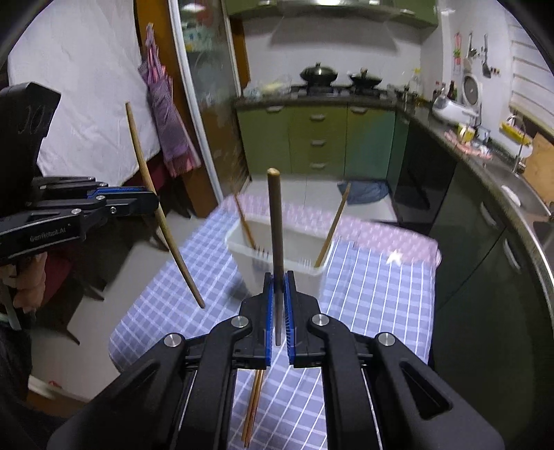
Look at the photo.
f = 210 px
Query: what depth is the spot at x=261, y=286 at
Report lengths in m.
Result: 0.34 meters.
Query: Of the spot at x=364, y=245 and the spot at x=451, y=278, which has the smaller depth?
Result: The spot at x=364, y=245.
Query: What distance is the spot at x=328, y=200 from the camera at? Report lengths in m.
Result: 1.74 meters.
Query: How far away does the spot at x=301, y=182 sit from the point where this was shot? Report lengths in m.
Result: 1.97 meters.
